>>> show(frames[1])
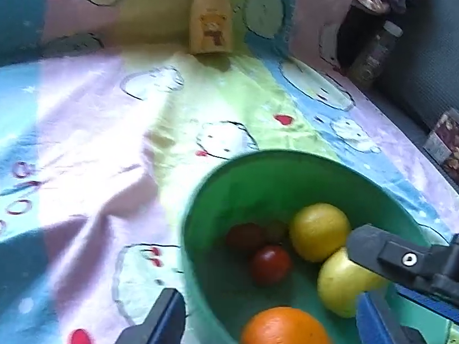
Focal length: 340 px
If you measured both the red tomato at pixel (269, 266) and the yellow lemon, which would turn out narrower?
red tomato
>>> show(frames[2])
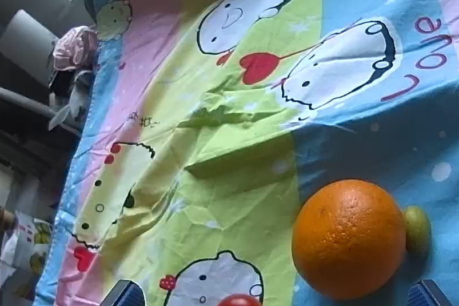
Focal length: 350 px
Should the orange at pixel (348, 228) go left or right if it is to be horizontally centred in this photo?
left
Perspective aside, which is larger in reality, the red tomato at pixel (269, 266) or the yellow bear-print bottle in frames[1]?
yellow bear-print bottle
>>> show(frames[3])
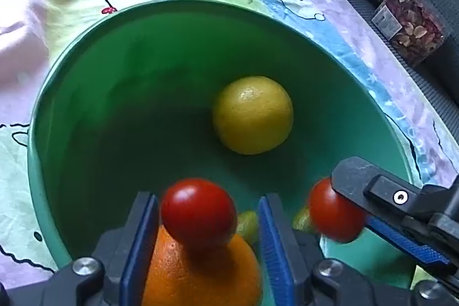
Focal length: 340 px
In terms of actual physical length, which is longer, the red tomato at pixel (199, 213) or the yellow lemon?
yellow lemon
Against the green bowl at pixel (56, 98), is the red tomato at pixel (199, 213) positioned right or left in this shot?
right
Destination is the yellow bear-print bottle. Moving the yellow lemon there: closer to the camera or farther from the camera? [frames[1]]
farther
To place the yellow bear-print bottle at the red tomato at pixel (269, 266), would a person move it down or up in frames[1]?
down
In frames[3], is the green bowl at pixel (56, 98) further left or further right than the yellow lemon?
left
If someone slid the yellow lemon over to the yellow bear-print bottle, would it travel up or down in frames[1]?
up
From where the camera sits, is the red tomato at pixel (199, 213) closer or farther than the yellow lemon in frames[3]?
closer
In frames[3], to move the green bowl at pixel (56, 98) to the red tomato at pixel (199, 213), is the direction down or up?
down
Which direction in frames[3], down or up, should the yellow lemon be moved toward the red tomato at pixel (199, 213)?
down
